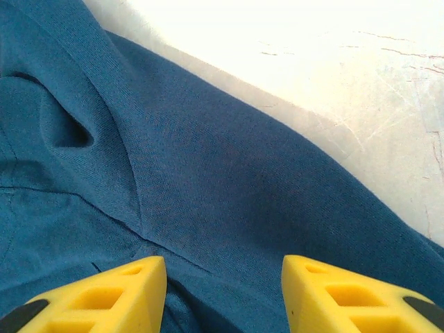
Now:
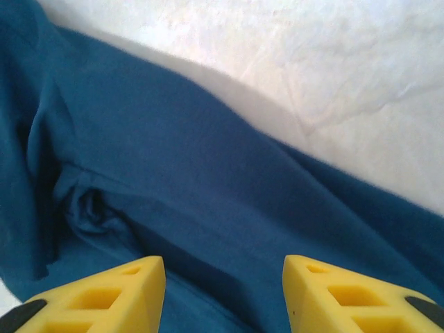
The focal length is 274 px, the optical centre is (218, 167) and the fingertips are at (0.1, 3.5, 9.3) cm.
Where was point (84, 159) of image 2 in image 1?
[145, 226]
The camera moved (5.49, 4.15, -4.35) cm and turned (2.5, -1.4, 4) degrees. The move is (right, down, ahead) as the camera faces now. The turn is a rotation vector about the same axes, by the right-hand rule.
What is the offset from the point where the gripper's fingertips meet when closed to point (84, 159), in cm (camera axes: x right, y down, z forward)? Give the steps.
Same point in image 1: (145, 226)
Lens distortion: small
With the camera's turn undone = (145, 226) rotated by (-2.5, 1.4, -4) degrees = (156, 243)
Disparity in y = 243 − 159 = 84 px
Pixels from centre = 243 − 167 = 76 px
Depth = (focal length × move down − pixels from centre × move ahead) ÷ disparity = (274 × 4.15 − 76 × (-4.35)) ÷ 84 = (1137.1 − (-330.6)) ÷ 84 = 1467.7 ÷ 84 = 17.5 cm
Right of the camera = (x − centre x) × depth ÷ focal length = (84 − 218) × 17.5 ÷ 274 = -8.6 cm
Down from the camera = (y − centre y) × depth ÷ focal length = (159 − 167) × 17.5 ÷ 274 = -0.5 cm
Offset = (right, down, depth) − fingertips = (-8.6, -0.5, 17.5) − (0.1, 3.5, 9.3) = (-8.7, -4.0, 8.2) cm
If I closed now, would that point be between the fingertips? no
